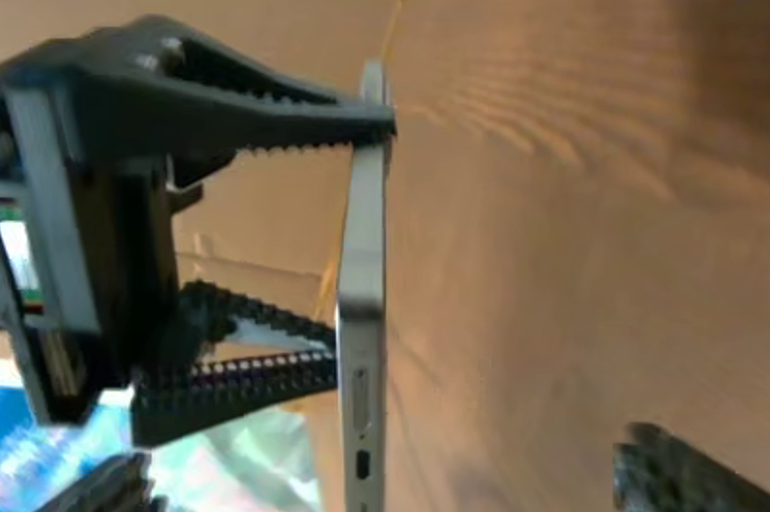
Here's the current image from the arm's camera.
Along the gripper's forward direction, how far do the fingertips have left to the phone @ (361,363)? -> 23 millimetres from the fingertips.
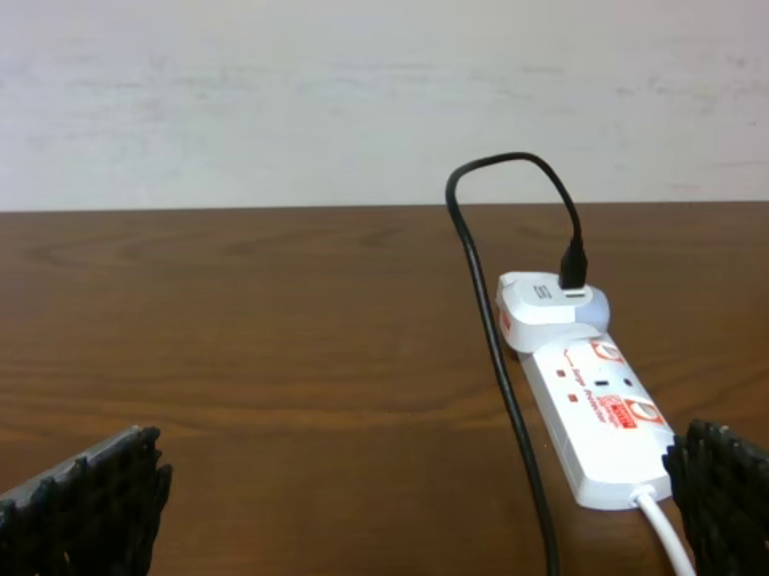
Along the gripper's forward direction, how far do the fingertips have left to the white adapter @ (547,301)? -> 256 millimetres from the fingertips.
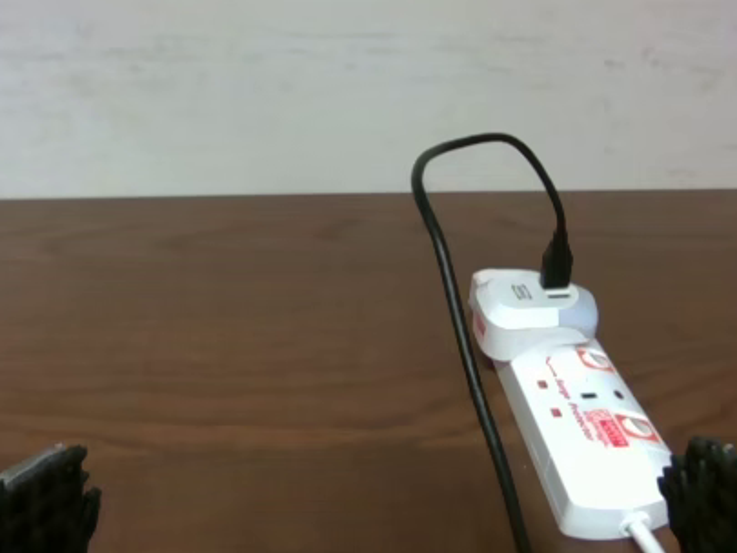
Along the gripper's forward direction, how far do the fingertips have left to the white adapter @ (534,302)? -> 255 millimetres from the fingertips.
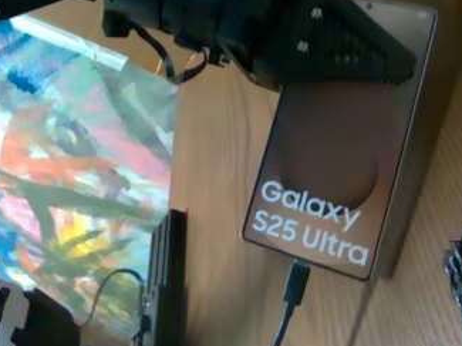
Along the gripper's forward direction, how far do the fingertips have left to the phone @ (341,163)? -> 156 millimetres from the fingertips.
